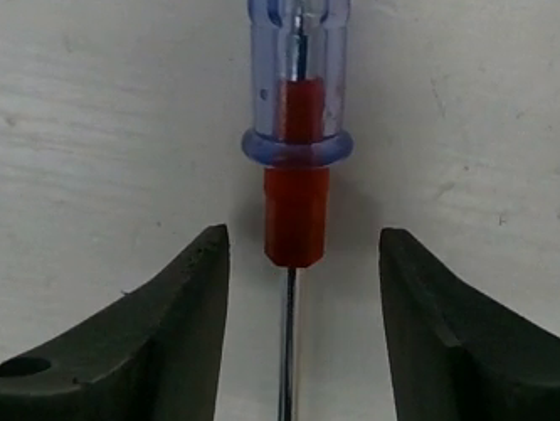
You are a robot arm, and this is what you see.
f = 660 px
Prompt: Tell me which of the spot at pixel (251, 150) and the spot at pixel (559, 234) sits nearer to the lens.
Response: the spot at pixel (251, 150)

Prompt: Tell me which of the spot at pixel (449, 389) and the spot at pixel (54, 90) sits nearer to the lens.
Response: the spot at pixel (449, 389)

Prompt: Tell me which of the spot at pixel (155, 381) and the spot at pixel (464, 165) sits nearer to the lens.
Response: the spot at pixel (155, 381)

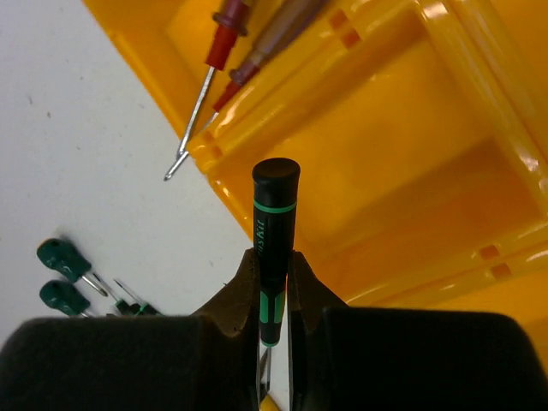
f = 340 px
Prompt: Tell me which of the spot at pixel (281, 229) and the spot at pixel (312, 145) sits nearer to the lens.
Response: the spot at pixel (281, 229)

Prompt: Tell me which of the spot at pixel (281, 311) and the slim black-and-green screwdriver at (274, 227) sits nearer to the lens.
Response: the slim black-and-green screwdriver at (274, 227)

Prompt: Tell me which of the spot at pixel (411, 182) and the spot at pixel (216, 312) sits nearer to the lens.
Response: the spot at pixel (216, 312)

